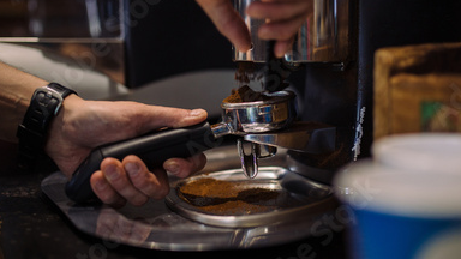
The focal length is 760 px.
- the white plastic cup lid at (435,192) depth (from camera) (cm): 35
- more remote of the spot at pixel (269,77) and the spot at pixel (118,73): spot at pixel (118,73)
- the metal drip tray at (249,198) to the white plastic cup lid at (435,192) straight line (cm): 30
